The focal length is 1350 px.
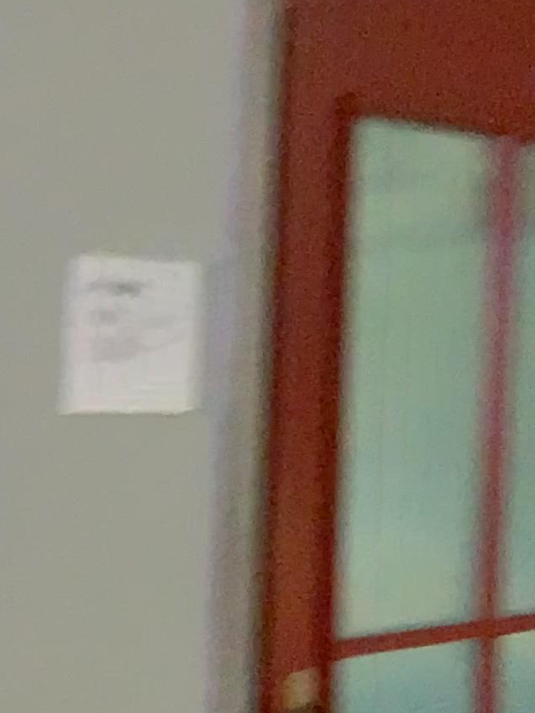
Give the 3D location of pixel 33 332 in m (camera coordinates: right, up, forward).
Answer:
(-0.30, 0.03, 1.73)

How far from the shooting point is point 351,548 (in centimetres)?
222

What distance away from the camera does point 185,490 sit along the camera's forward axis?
1.89 meters

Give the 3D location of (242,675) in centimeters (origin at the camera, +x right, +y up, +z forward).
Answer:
(-4, -48, 202)

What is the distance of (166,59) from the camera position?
186 centimetres

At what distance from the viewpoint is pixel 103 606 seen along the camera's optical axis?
5.93 feet

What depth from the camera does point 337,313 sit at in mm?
2155

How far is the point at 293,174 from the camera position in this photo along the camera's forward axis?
2.08 meters

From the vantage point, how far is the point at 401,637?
2.30 meters

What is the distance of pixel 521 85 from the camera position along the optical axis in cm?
245

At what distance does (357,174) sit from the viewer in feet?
9.19
